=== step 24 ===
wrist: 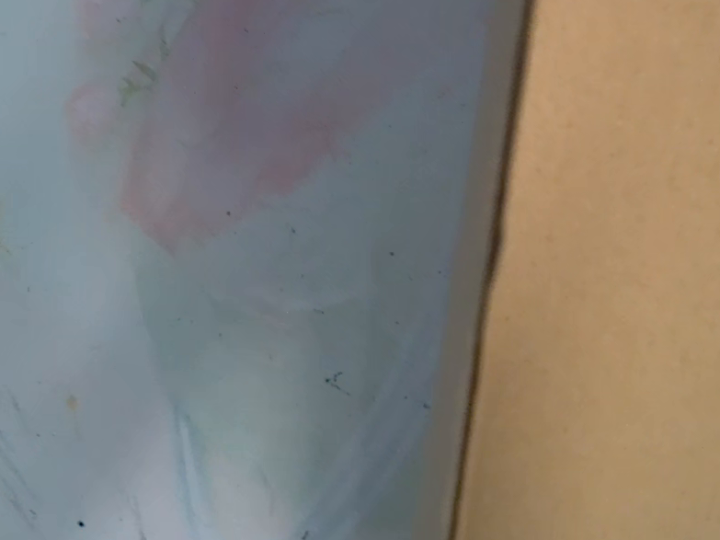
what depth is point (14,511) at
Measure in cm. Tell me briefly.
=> Approximately 27 cm.
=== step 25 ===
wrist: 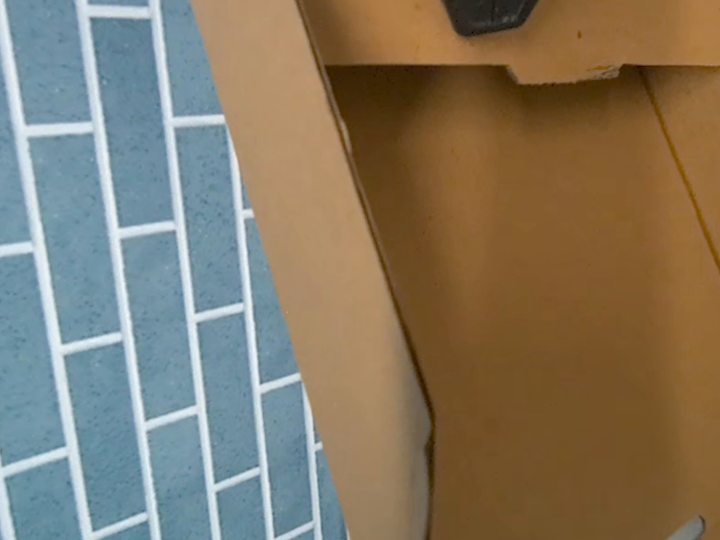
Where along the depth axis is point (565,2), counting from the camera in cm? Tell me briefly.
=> Its depth is about 14 cm.
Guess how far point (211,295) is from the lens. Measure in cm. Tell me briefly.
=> Approximately 45 cm.
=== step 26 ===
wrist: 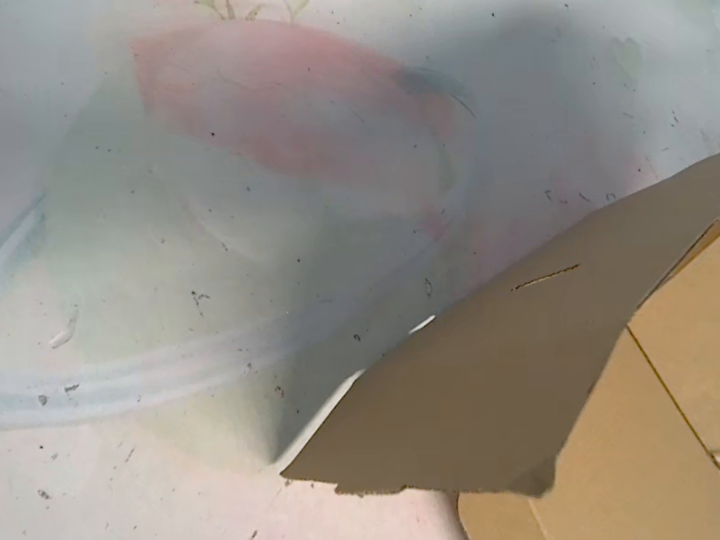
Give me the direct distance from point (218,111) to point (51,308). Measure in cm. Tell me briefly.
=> About 10 cm, straight-line.
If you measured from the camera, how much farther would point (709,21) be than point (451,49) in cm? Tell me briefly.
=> Approximately 14 cm.
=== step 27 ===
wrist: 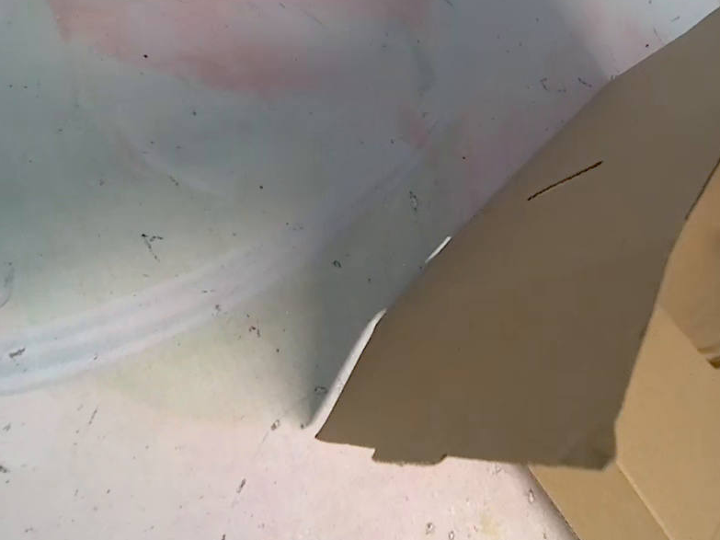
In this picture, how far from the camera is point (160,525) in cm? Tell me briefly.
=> Roughly 22 cm from the viewpoint.
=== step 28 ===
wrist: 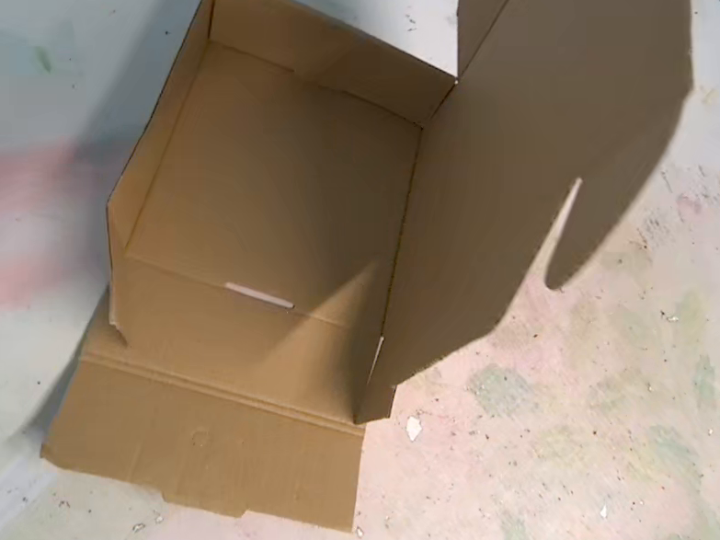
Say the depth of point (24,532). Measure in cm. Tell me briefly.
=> Roughly 29 cm from the viewpoint.
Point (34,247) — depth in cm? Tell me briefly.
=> Depth: 33 cm.
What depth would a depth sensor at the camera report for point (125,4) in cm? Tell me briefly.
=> It's about 38 cm away.
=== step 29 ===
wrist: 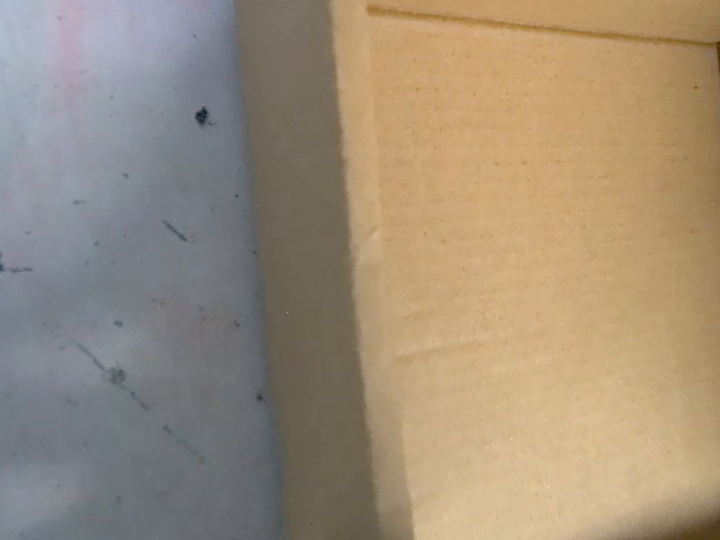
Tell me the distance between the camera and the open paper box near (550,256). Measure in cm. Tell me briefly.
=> Around 16 cm.
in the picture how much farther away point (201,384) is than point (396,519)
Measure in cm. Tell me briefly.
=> by 4 cm
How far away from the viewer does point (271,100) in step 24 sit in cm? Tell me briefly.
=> 22 cm.
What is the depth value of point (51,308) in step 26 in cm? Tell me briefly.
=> Roughly 23 cm.
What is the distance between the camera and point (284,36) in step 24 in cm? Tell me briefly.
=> The depth is 21 cm.
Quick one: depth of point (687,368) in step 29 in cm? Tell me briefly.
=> Roughly 18 cm.
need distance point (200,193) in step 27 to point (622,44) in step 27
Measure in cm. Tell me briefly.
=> 26 cm or so.
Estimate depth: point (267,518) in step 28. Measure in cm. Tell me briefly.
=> I'd estimate 33 cm.
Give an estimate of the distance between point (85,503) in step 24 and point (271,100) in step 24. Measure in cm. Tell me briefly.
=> Roughly 16 cm in a straight line.
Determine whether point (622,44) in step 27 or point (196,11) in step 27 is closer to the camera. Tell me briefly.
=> The nearer one is point (196,11) in step 27.
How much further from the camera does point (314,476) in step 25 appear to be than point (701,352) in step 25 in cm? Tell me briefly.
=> The gap is 33 cm.
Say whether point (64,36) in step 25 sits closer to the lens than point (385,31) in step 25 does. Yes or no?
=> no
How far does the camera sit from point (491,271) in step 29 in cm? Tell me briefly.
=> Maybe 15 cm.
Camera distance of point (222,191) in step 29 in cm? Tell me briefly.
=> Somewhere near 12 cm.
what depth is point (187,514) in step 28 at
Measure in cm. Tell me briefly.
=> About 31 cm from the camera.
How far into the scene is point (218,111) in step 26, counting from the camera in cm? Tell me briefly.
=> About 27 cm from the camera.
